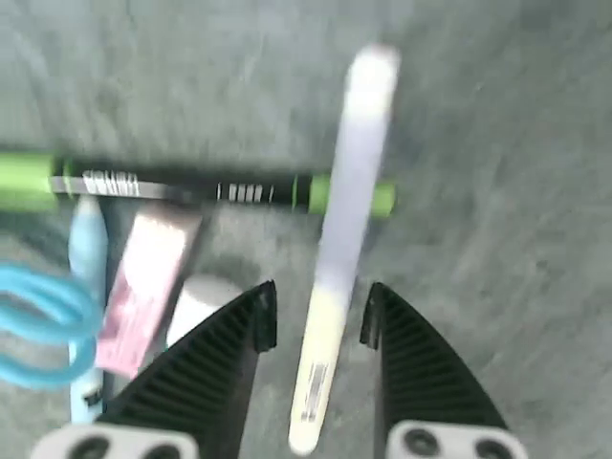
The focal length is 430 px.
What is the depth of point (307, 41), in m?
0.131
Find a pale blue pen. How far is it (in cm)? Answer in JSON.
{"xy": [88, 243], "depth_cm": 14.5}
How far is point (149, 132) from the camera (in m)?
0.143
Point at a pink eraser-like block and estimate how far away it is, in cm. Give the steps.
Pixel: (163, 233)
Endpoints: (115, 279), (167, 297)
Apparent span = √((167 - 115)² + (297 - 279)²) = 55 px
True span ≈ 1.8 cm
Distance = focal length × true span / apparent span = 430 × 1.8 / 55 = 14.1 cm
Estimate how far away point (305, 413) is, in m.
0.169
